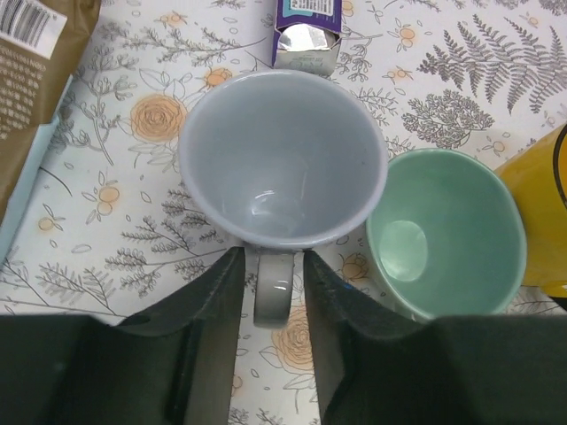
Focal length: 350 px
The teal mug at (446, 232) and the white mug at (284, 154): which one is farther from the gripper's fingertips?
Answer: teal mug
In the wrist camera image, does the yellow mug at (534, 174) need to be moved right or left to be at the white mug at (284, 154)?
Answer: left
